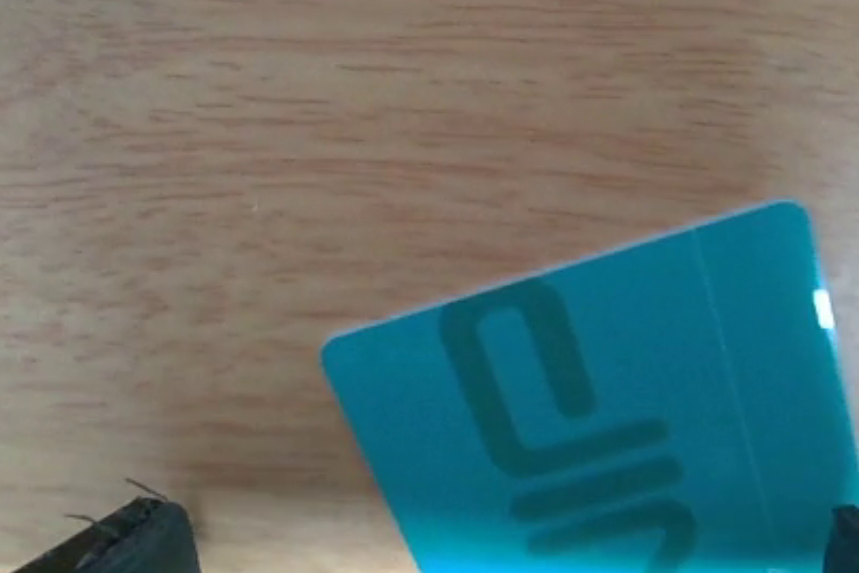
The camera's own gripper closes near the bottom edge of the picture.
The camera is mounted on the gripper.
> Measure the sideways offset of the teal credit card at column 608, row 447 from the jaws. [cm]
1.1 cm to the right to line up with the teal credit card at column 608, row 447.
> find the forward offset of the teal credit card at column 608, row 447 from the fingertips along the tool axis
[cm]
Roughly 0.6 cm ahead of the tips.
